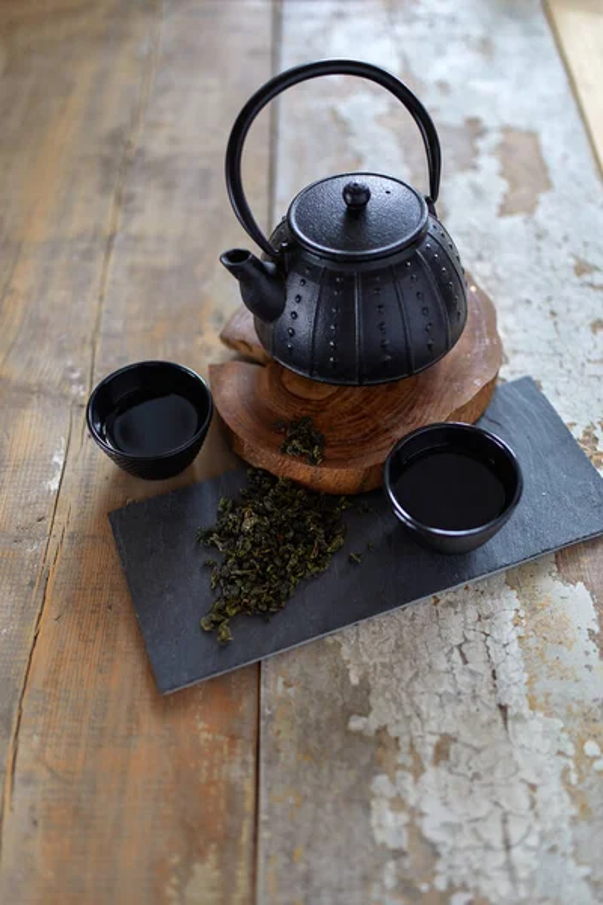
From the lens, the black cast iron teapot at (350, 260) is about 66 cm away.
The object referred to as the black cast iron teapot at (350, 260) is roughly 18 cm long.
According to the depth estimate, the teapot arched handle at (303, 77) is 65 cm from the camera.
